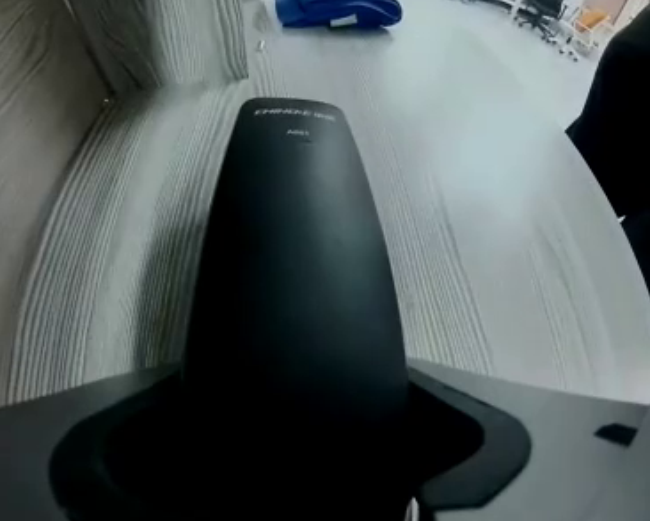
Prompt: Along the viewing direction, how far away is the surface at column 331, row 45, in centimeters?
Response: 22.7 cm

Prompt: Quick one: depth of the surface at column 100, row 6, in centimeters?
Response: 9.6 cm

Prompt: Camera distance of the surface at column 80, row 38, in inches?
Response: 4.3 in

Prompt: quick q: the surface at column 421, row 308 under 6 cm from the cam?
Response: nope

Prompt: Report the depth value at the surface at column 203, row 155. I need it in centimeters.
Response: 14.9 cm

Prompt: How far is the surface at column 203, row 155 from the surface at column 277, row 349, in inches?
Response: 5.3 in

